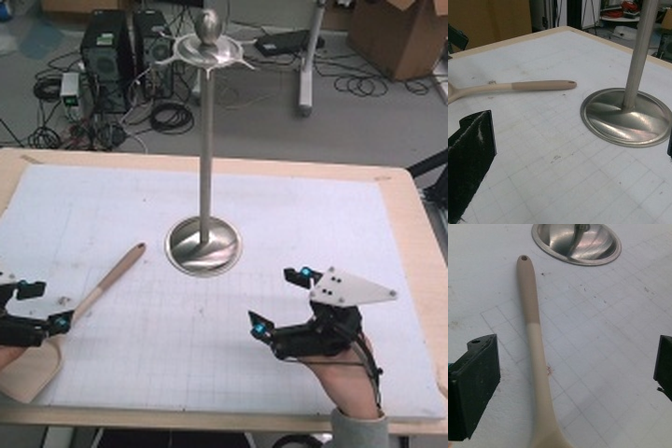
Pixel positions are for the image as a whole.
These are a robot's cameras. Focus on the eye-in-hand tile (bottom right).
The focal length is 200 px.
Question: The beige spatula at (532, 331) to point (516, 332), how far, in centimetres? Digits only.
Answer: 1.7

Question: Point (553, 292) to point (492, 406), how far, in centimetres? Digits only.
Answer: 14.9

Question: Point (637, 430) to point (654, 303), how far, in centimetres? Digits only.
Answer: 16.9

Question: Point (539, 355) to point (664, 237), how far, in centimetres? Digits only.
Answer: 35.7

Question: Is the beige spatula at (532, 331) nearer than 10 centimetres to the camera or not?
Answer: no

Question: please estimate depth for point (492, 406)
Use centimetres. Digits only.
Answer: 16.6

